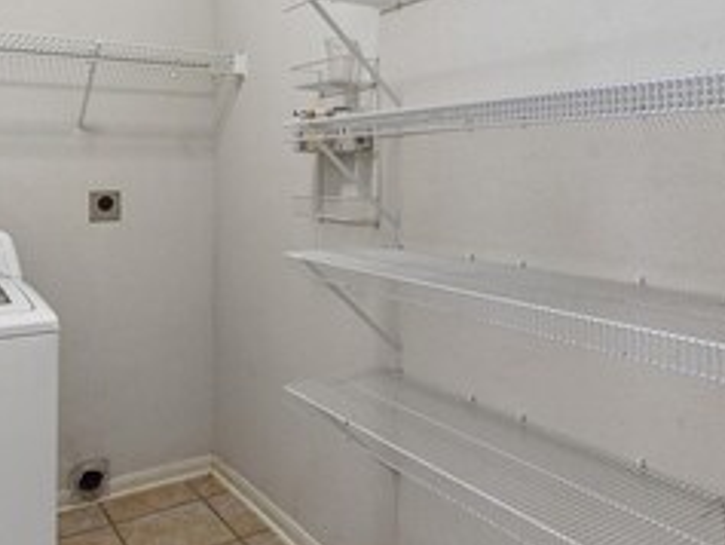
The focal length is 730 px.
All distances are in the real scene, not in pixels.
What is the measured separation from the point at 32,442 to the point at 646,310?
4.69 ft

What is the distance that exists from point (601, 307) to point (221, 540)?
1.78m

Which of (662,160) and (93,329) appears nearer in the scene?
(662,160)

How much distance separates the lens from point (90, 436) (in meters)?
2.74

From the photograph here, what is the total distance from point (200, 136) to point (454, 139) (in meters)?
1.45

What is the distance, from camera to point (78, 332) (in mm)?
2683

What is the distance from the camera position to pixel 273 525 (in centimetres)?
260

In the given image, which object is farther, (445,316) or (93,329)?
(93,329)

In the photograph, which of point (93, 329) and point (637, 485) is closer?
point (637, 485)

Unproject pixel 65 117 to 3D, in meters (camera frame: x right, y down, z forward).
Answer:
(-1.07, -0.57, 2.55)

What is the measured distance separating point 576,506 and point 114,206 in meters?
2.01

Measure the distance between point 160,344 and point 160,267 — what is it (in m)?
0.30

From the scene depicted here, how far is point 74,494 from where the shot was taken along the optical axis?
2.73 meters

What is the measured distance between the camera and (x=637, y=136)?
4.23ft

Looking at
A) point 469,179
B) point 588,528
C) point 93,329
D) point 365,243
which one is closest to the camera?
point 588,528

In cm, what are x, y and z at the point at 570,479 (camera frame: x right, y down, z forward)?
(38, 37, 138)

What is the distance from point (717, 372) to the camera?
0.94m

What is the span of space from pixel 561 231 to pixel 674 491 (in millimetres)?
501

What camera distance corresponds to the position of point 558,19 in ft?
4.60

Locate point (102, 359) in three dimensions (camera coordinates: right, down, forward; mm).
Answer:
(-970, 303, 2744)

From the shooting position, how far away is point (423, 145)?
5.80 ft

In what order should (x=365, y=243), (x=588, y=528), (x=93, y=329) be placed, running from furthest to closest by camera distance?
(x=93, y=329)
(x=365, y=243)
(x=588, y=528)

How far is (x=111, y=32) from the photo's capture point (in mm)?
2594
